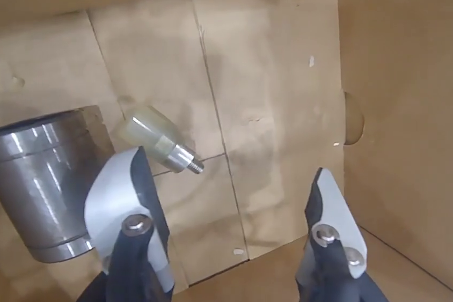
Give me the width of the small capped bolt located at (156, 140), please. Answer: roughly 2.8 cm
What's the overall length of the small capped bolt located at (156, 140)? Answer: Probably 6.2 cm.
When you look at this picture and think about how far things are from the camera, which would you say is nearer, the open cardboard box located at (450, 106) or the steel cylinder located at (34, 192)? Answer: It looks like the steel cylinder is nearer.
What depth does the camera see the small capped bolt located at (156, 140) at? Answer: It's roughly 17.0 cm from the lens.
